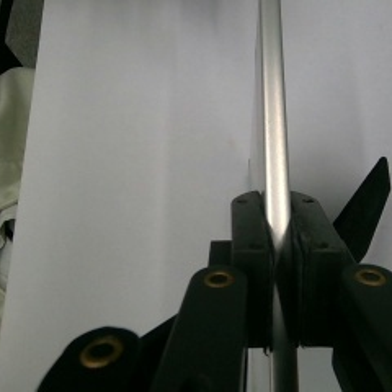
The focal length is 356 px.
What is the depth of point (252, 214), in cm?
9.6
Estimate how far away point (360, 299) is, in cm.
6.4
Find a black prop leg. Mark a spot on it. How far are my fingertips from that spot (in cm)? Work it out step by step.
Where the fingertips would meet: pixel (269, 216), depth: about 11.2 cm
Black prop leg: pixel (368, 203), depth: about 24.1 cm
Forward = object depth - fingertip depth = 24.1 - 11.2 = 12.9 cm
Right of the fingertips: about 7.8 cm
Down from the fingertips: about -0.1 cm
Total distance = sqrt(forward^2 + right^2 + down^2) = sqrt(12.9^2 + 7.8^2 + (-0.1)^2) = 15.1 cm
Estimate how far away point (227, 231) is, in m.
0.249
